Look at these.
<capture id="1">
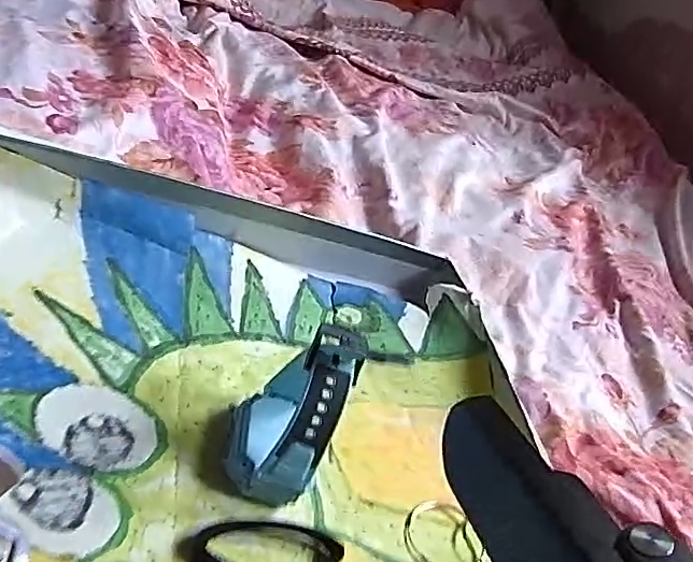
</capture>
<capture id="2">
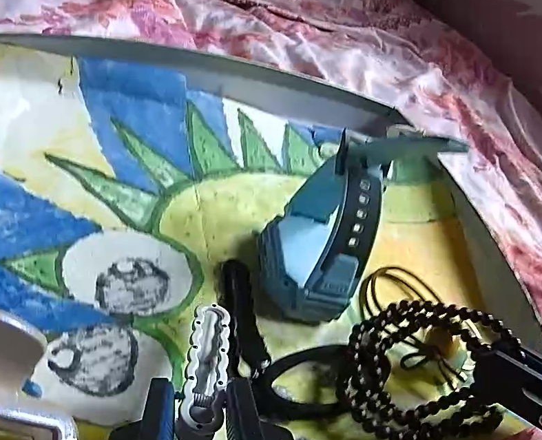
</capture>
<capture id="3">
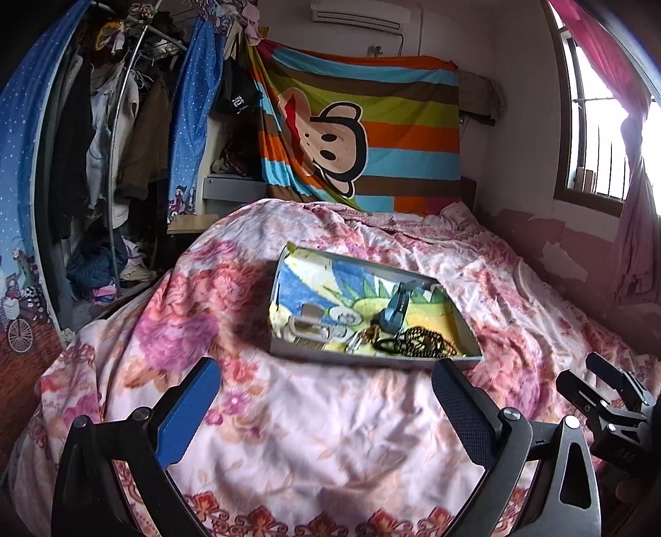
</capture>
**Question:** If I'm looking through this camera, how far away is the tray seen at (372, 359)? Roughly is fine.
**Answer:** 13 inches

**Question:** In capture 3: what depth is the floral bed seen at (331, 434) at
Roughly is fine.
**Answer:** 9 inches

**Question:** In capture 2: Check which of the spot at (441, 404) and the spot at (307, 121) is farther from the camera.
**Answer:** The spot at (307, 121)

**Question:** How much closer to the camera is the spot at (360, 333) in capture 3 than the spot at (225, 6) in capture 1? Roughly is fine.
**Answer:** 28 inches

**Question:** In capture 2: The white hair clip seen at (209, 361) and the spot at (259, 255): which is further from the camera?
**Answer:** The spot at (259, 255)

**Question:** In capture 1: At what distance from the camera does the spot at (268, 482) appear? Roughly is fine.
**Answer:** 11 inches

